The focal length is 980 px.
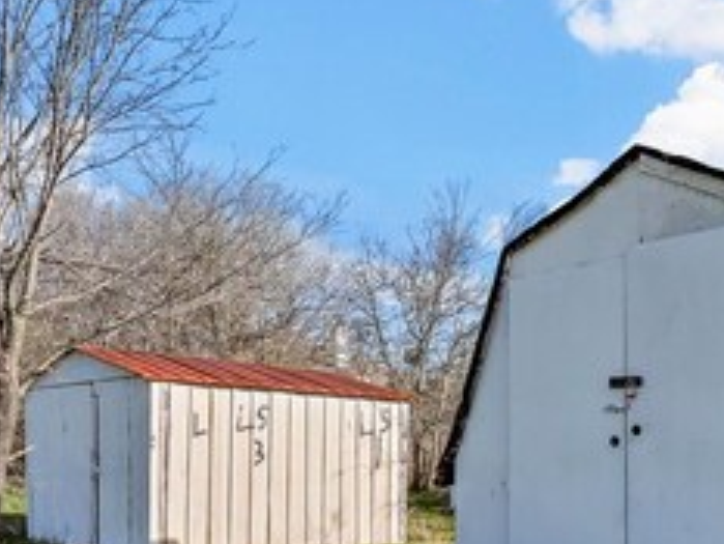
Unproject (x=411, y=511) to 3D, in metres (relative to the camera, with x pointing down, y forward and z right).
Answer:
(4.08, 16.33, 0.85)

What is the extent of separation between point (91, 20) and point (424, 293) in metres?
14.8

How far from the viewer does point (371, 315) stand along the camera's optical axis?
22.2m

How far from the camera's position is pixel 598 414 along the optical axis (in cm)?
585

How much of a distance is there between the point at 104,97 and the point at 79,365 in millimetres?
4955

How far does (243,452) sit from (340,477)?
4.92ft

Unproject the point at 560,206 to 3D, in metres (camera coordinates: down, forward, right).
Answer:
(-0.40, 6.26, 1.27)

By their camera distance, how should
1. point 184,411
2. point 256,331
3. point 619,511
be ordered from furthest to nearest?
point 256,331, point 184,411, point 619,511

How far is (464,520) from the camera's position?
263 inches

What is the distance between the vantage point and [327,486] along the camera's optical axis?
12.1 metres

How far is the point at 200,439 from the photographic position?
1099 centimetres

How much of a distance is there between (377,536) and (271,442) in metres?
2.06

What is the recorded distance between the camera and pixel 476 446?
6656 millimetres

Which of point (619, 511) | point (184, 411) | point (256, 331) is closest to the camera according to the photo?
point (619, 511)

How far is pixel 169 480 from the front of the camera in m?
10.6

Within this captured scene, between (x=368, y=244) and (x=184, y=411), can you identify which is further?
(x=368, y=244)

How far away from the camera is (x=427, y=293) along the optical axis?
71.8ft

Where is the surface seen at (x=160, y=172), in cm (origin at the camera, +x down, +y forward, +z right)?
(-97, 1070, -204)

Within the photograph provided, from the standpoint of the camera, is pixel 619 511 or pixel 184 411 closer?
pixel 619 511

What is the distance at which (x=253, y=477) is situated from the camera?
11393mm

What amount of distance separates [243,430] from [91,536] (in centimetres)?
211

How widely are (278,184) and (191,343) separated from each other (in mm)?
3879
